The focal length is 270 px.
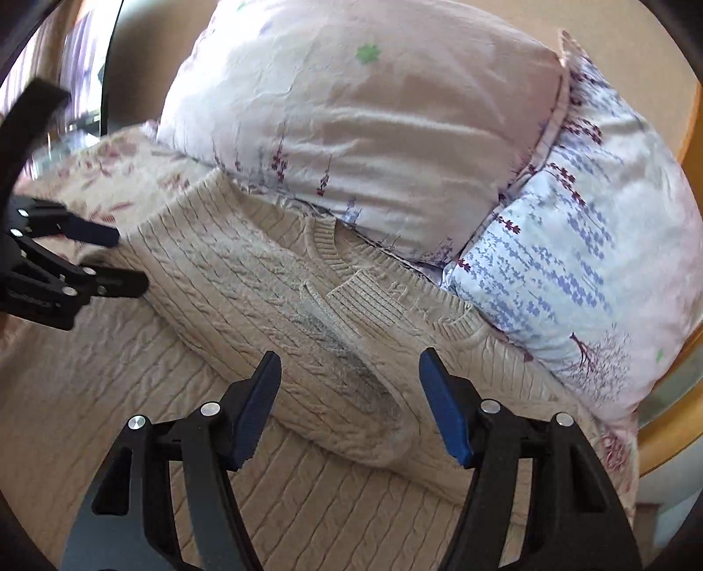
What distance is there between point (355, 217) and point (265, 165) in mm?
120

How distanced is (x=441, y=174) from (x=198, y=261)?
0.23 meters

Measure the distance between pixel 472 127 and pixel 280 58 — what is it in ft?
0.69

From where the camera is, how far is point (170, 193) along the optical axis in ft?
0.85

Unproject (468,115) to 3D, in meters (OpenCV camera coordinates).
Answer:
(0.115, -0.166, 0.209)

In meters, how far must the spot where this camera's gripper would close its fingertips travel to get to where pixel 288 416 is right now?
0.06

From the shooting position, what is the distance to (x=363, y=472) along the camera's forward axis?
0.14 metres

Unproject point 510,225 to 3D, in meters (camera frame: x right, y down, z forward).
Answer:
(0.165, -0.063, 0.241)

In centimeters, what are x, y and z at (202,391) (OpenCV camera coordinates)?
(-9.0, 6.4, 13.8)

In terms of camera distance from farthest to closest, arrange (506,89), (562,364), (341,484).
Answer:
(562,364)
(506,89)
(341,484)

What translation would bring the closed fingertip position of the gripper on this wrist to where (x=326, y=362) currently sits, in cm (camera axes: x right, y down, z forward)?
(-1.7, 1.4, 4.3)

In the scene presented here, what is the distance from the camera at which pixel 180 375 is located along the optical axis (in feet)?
0.46

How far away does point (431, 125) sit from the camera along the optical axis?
0.714ft

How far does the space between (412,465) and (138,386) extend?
0.589 feet

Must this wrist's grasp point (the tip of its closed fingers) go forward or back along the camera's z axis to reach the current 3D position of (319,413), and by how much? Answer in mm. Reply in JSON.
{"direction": "forward", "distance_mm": 24}

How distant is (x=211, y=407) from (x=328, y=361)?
107 mm

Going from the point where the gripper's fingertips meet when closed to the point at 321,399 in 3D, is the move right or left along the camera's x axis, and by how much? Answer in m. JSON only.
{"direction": "left", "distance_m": 0.020}

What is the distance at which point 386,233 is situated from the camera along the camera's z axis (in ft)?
0.94

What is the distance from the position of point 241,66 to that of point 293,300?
0.27m

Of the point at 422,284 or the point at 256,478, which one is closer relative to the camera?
the point at 256,478

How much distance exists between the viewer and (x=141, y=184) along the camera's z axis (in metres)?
0.25

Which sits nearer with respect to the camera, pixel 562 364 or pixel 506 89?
pixel 506 89

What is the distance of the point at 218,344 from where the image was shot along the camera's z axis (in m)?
0.16

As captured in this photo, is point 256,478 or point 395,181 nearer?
point 256,478

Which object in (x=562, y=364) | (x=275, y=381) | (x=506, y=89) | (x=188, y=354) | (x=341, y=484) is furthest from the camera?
(x=562, y=364)

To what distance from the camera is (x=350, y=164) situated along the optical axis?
25.1cm

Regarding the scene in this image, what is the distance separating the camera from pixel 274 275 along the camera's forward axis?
0.20 meters
